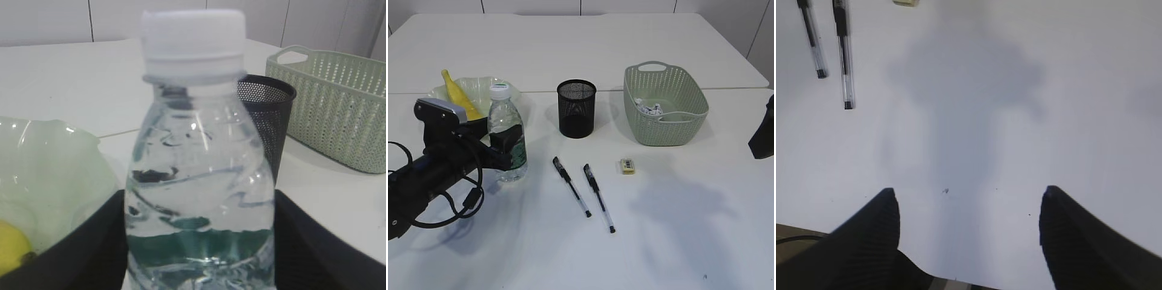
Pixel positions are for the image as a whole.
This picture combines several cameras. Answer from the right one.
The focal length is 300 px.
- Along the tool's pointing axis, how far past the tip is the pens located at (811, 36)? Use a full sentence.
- Along the gripper's pointing direction, the pens located at (811, 36) lie ahead of the fingertips by 26 centimetres.
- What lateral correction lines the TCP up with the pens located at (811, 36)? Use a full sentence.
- Centering the tool tip on the pens located at (811, 36) calls for a sideways translation of 17 centimetres to the left.
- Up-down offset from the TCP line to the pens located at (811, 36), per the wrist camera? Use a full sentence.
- The up/down offset of the pens located at (811, 36) from the tool axis, in the gripper's own frame, is 3 centimetres up.
